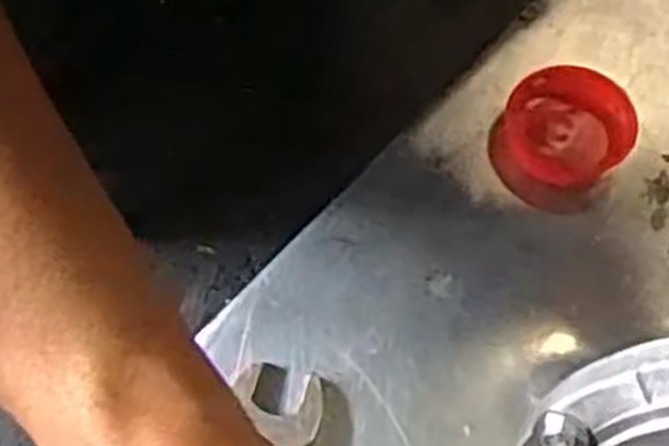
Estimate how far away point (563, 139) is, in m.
0.392
